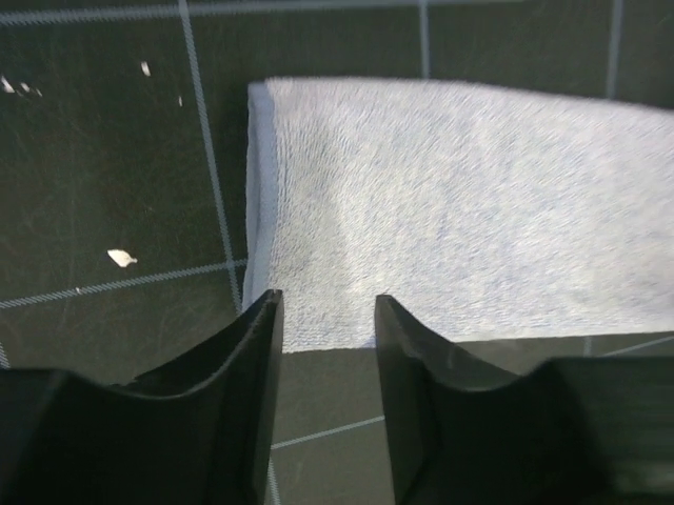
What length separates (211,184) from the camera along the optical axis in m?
0.184

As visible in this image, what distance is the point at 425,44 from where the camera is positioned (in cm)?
19.2

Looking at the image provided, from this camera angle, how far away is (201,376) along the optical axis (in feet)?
0.256

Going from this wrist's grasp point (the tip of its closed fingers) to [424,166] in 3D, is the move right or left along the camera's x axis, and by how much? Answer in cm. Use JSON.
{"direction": "right", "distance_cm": 4.3}

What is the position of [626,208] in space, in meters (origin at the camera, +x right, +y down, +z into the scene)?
(0.157, -0.025, 0.222)

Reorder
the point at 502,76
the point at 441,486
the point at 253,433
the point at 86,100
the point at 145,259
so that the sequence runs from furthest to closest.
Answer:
the point at 502,76 → the point at 145,259 → the point at 86,100 → the point at 253,433 → the point at 441,486

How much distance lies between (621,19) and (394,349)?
8.93 inches

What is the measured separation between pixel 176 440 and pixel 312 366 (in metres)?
0.172

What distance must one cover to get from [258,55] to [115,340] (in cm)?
14.4

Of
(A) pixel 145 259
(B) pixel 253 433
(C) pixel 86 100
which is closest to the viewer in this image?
(B) pixel 253 433

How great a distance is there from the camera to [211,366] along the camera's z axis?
0.273 feet

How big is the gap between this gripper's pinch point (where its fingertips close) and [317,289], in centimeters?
4.0

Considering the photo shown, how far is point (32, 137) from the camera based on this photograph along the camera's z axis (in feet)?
0.533

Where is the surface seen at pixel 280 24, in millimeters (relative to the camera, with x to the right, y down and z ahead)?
(-24, -98, 174)

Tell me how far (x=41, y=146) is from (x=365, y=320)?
15.6 centimetres

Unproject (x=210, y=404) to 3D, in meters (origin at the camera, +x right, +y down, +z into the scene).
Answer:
(-0.020, 0.023, 0.064)

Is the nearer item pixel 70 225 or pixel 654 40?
pixel 70 225

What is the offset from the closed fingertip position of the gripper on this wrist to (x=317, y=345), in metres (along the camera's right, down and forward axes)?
(-0.006, 0.024, 0.045)

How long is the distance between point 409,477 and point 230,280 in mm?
132

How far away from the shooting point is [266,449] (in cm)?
11.6

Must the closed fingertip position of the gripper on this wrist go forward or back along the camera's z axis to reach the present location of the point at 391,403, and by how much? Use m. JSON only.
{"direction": "back", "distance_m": 0.036}

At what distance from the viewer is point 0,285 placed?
0.173 m

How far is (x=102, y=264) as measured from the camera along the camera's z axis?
0.181m

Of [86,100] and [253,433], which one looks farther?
[86,100]

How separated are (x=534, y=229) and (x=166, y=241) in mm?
182

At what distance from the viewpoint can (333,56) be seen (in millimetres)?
183
